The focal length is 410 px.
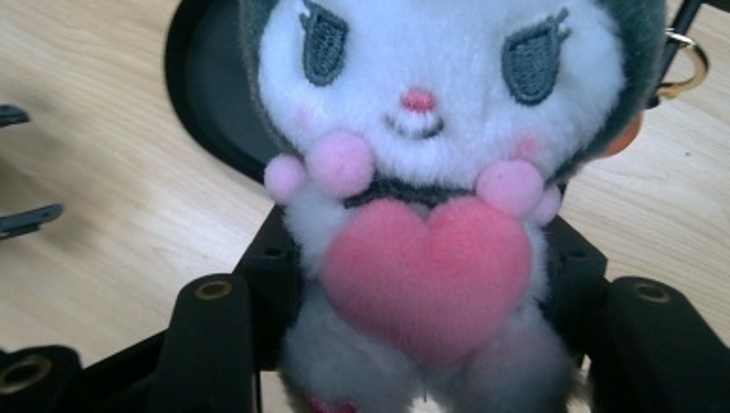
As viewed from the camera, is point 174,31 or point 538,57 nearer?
point 538,57

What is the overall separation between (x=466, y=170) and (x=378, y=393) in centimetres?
4.3

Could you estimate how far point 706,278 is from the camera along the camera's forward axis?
28.2cm

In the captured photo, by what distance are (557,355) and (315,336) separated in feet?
0.146

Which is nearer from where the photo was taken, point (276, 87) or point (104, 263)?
point (276, 87)

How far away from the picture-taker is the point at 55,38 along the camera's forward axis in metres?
0.334

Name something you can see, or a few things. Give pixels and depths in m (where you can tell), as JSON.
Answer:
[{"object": "gold ring", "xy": [683, 66]}, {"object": "small plush toy", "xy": [427, 157], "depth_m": 0.075}]

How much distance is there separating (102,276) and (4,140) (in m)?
0.140

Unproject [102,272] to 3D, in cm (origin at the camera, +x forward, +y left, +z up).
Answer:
(33.6, 21.3, -5.4)

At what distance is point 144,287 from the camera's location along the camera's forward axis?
1.088 feet

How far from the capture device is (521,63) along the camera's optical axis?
0.229ft

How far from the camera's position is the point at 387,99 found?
0.074m

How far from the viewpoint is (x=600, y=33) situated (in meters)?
0.069

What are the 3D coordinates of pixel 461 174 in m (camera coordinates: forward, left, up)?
(0.075, -0.018, 0.006)

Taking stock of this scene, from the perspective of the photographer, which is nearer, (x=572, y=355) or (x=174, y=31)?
(x=572, y=355)

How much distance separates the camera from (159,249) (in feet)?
1.080

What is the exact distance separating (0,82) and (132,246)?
0.176 m

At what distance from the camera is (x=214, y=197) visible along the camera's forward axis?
32.2cm
